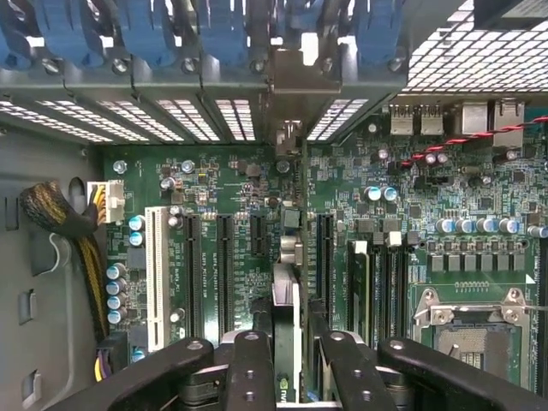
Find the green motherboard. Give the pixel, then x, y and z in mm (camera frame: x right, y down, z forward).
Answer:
[223, 184], at (-31, -15, 208)

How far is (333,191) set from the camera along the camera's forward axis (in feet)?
0.687

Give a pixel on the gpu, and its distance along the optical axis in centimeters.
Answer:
[287, 334], 13.0 centimeters

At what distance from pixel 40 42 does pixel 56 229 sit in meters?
0.079

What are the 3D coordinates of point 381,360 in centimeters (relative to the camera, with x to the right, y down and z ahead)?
(3.2, 4.5, 10.0)

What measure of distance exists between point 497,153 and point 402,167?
6.7 cm

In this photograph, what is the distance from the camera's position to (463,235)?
0.212 m

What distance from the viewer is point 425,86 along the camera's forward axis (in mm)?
162

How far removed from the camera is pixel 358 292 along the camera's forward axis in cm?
19.3

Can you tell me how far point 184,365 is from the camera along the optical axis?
0.091 meters

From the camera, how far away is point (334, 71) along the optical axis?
10.2 cm

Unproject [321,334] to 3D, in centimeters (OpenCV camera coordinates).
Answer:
(1.6, 4.2, 11.3)

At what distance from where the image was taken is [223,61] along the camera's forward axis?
3.77 inches

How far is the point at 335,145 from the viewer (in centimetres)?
20.9

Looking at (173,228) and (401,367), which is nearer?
(401,367)

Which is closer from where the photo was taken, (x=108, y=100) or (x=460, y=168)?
(x=108, y=100)

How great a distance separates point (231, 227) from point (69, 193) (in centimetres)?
9.2

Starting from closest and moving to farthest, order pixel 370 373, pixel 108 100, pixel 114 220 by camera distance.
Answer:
pixel 370 373, pixel 108 100, pixel 114 220

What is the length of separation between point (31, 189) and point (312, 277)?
15.3cm
